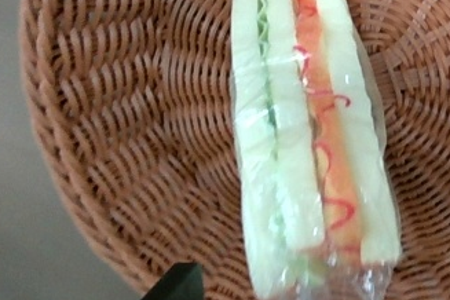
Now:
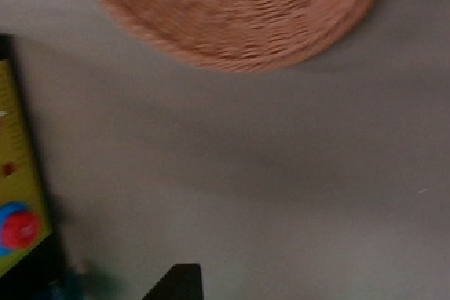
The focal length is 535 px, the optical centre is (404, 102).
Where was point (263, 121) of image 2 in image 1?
out of view
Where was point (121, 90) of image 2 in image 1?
[5, 273]
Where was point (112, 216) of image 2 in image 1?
out of view
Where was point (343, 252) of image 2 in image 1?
out of view
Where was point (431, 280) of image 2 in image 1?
out of view
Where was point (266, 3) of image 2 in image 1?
hidden
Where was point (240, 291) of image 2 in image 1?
out of view
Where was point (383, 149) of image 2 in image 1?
out of view
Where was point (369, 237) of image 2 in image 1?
out of view
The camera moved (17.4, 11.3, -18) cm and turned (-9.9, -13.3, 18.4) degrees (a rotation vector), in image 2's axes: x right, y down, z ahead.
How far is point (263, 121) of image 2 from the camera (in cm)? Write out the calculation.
In image 1: out of view, so can't triangulate
Estimated depth ≈ 55.0 cm
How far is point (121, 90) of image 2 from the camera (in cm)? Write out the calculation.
In image 1: (5, 273)
Lens distortion: small
Corrected for the turn = (5, 273) rotated by (9.9, 13.3, -18.4) degrees = (231, 242)
Shift in y = 242 - 90 = 152 px
Pixels from centre = 242 - 102 = 140 px
Depth = (focal length × move down - pixels from centre × move ahead) / shift = (535 × 11.3 - 140 × (-18)) / 152 = (6045.5 - (-2520)) / 152 = 8565.5 / 152 = 56.4 cm
